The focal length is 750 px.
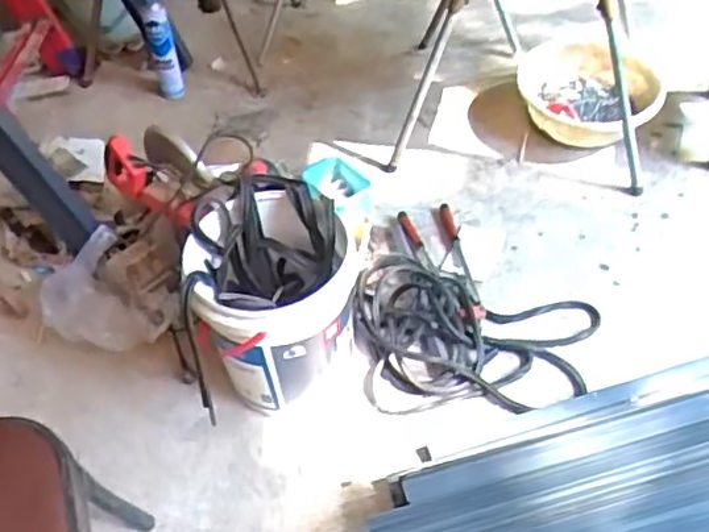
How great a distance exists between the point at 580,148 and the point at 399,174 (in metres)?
0.507

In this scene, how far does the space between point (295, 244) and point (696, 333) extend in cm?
89.0

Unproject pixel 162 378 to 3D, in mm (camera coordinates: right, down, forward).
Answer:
(-421, 247, 1646)

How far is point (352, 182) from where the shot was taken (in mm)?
1953

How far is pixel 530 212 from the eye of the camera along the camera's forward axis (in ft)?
6.340

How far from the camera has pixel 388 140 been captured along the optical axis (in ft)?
6.903

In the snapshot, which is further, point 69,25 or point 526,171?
point 69,25

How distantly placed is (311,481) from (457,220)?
0.762 m

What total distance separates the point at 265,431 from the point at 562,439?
588 mm

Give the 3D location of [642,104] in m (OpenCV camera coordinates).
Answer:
(0.817, -0.458, 2.127)

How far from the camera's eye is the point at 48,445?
103.9 cm

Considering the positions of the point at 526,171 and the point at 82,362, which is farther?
the point at 526,171

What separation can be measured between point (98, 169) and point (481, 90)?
1169mm

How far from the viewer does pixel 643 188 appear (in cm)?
197.5

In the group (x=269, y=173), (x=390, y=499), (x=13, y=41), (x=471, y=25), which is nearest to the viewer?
(x=390, y=499)

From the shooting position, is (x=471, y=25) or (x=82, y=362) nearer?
(x=82, y=362)

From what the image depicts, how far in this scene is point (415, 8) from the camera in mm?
2677

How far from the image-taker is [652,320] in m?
1.661

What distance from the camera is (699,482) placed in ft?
4.414

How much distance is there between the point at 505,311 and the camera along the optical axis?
172.0 cm

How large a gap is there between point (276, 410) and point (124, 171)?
63.8 centimetres

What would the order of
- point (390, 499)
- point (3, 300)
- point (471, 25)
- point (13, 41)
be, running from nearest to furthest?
point (390, 499) → point (3, 300) → point (13, 41) → point (471, 25)

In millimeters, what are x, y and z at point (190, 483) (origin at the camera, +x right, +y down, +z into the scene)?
(-320, 426, 1463)
